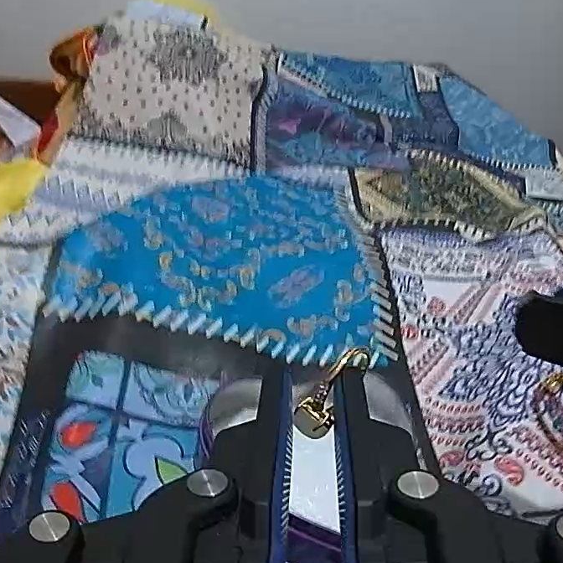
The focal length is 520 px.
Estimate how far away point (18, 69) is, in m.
1.296
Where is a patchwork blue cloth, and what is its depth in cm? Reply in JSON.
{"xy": [265, 265], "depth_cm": 35.1}
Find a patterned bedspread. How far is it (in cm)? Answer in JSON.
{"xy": [237, 201], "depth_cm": 41.7}
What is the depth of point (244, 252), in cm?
35.8
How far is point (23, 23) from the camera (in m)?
1.215
